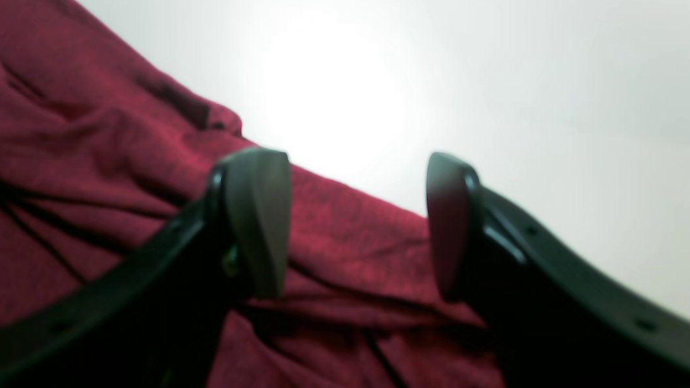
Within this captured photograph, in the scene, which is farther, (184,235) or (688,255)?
(688,255)

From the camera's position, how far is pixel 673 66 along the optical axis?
236 millimetres

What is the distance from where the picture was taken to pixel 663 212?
0.198m

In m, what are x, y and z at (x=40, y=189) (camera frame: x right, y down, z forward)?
(-0.150, -0.002, 0.179)

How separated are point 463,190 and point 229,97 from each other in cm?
17.6

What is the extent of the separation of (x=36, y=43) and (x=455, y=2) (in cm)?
26.8

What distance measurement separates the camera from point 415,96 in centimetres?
22.2

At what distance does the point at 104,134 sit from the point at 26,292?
0.084 m

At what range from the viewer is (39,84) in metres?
0.209

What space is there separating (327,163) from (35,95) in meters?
0.170

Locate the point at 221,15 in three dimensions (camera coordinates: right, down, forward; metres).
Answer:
(-0.081, -0.117, 0.240)

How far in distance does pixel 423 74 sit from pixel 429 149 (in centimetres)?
5.4

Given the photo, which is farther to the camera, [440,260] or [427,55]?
[427,55]

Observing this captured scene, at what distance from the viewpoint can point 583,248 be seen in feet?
0.622

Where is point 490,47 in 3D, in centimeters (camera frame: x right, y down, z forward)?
(9.8, -9.8, 23.7)

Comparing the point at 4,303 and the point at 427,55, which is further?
the point at 427,55

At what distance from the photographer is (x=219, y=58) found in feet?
0.748

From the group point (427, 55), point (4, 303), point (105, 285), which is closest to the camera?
point (105, 285)

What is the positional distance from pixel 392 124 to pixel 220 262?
153 millimetres

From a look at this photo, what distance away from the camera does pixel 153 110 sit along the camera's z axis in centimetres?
20.3

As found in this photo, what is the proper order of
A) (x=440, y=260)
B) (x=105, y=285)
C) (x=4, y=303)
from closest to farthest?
(x=105, y=285) < (x=440, y=260) < (x=4, y=303)

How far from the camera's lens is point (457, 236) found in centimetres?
8.6

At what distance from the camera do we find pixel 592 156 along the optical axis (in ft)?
0.689
